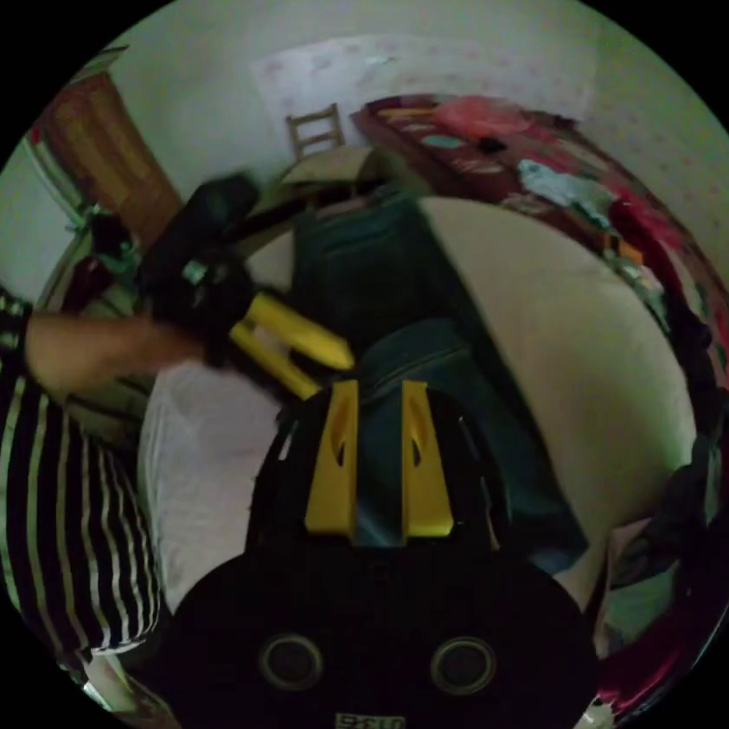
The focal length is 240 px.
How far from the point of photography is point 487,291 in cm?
35.8

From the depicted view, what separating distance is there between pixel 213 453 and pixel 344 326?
0.284m

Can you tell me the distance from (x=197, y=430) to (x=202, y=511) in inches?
5.29

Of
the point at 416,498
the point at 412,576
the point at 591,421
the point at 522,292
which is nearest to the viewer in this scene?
the point at 412,576

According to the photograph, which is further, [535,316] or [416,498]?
[535,316]

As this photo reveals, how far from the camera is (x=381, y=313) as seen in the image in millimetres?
333

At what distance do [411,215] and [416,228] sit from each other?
30 millimetres

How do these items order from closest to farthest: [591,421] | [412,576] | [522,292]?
1. [412,576]
2. [591,421]
3. [522,292]

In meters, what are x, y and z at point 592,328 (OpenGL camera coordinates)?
(0.397, 0.074, -0.308)

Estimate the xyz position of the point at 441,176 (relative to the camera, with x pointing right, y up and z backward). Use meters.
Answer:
(0.286, 0.739, -0.766)

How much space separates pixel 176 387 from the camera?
15.24 inches

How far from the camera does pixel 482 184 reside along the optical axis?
0.627 metres

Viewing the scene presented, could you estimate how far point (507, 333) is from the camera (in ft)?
1.067

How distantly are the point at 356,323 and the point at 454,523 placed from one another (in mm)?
293

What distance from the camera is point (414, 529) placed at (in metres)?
0.056

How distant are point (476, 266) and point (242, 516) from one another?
547mm

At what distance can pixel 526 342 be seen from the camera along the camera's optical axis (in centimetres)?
31.6

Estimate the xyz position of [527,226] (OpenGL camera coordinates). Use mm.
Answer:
(357, 318, -421)

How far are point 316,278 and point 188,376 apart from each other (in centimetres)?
29.8

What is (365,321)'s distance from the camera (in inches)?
12.98

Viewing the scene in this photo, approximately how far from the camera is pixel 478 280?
36.9cm

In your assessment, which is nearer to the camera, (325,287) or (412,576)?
(412,576)
